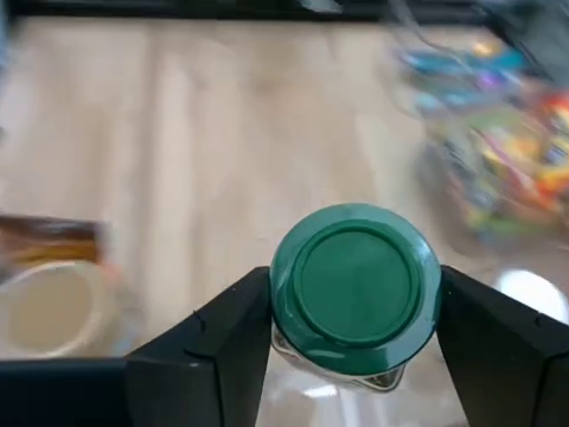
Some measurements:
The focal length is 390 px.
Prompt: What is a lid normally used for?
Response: It is used to close a container and keep its contents inside.

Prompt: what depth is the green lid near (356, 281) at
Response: 3.7 inches

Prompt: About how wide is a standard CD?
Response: A standard CD is about 12 centimetres across.

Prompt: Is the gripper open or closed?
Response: Partly open, around an object

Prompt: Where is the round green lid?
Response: It is between the two black fingers of the gripper.

